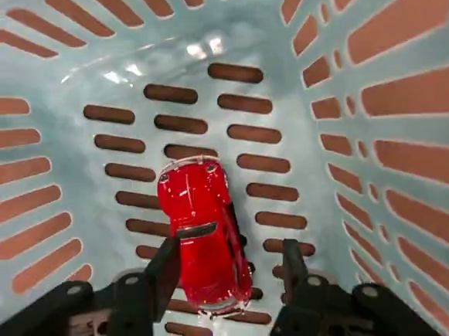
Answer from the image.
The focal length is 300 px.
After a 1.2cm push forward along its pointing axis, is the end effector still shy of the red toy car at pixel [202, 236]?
Yep
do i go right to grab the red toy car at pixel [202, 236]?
Nope
